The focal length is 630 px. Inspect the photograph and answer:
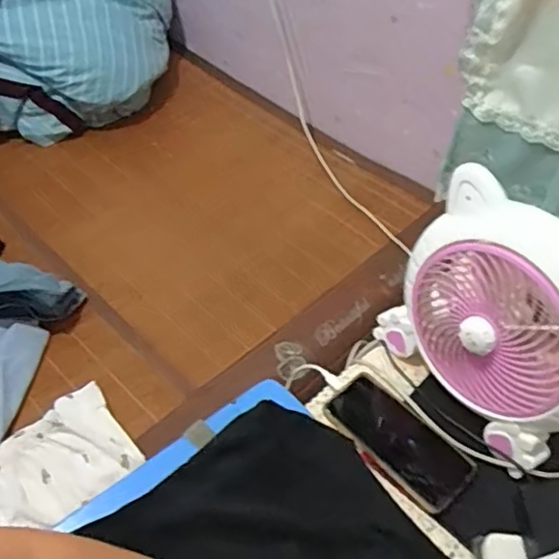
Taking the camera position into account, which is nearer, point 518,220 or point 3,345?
point 518,220

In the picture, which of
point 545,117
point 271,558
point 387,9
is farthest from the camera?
point 387,9

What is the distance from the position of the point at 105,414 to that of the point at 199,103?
91.4cm

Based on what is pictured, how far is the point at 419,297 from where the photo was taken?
70.5 cm

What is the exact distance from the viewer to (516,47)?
2.419ft

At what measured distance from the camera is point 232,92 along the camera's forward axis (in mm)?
1661

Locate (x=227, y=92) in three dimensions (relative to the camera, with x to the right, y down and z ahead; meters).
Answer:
(-0.139, -0.498, 1.651)

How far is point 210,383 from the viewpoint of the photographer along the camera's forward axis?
3.567 feet

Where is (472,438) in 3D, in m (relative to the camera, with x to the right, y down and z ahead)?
(0.212, 0.176, 0.704)

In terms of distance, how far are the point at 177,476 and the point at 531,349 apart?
0.367m

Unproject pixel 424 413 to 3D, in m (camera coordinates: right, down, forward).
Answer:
(0.162, 0.151, 0.715)

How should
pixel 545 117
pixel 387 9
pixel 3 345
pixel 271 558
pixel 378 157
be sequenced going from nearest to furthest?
1. pixel 271 558
2. pixel 545 117
3. pixel 3 345
4. pixel 387 9
5. pixel 378 157

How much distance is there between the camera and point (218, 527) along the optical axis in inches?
23.36

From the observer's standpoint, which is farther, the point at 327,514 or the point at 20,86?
the point at 20,86

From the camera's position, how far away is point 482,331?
62.8cm

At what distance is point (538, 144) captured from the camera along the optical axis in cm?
78.2

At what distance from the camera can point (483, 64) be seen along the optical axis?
2.477 feet

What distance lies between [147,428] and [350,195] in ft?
2.388

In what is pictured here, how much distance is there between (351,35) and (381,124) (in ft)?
0.718

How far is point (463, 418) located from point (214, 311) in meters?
0.590

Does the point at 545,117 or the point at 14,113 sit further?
the point at 14,113

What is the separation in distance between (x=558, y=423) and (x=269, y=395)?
11.44 inches

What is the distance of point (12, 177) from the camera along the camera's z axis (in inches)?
53.74
